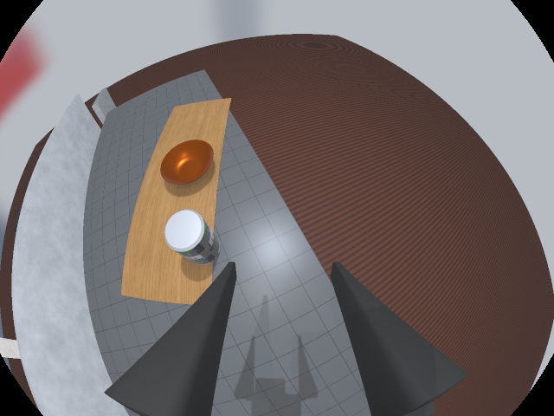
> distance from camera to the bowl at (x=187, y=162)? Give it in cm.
48.3 centimetres
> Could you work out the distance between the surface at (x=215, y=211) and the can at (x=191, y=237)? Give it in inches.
5.9 inches
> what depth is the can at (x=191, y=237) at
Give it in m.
0.277 metres
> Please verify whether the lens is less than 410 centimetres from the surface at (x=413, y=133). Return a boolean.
true
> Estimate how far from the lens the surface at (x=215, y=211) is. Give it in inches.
16.6 inches
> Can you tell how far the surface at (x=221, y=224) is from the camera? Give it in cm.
41.0 centimetres
